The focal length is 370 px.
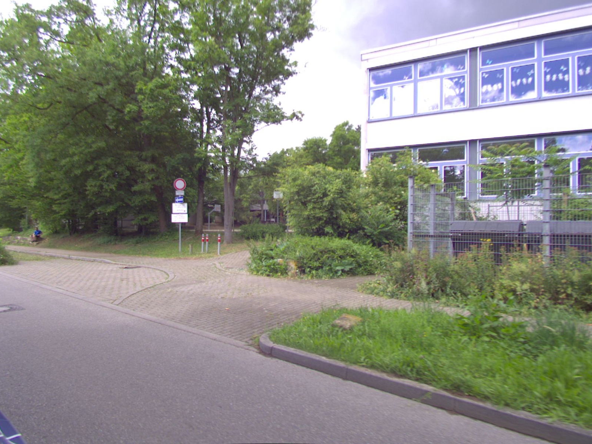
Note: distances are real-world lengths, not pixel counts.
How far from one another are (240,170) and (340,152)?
2087 cm

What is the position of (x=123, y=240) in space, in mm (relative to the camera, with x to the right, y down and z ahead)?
(-12316, 1260, 25698)

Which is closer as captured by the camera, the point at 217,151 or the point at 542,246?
the point at 542,246

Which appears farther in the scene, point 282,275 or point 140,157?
point 140,157

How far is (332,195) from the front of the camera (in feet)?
37.3

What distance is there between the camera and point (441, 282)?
693cm

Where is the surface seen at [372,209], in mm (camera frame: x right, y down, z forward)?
(2337, -365, 11506)

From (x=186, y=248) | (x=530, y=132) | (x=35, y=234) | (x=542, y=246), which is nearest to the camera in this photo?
(x=542, y=246)

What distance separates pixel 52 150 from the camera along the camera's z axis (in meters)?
23.5

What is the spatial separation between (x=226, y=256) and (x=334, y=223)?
6.27m

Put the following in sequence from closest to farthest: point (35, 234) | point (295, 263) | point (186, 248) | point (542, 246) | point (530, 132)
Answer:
point (542, 246) → point (295, 263) → point (530, 132) → point (186, 248) → point (35, 234)

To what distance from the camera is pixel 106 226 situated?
28981mm

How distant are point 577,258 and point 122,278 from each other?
38.1ft

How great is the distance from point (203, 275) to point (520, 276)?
8.53 m

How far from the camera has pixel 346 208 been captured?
12.0 m

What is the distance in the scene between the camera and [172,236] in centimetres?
2400

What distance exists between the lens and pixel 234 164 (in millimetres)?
19966

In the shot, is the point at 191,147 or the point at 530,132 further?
the point at 191,147

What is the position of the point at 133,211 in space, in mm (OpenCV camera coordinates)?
(-9975, -657, 22139)

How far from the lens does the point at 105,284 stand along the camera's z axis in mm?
10152

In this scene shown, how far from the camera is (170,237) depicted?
2370cm

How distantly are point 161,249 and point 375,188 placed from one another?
13.2 meters

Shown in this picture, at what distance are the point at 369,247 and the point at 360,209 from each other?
169 centimetres
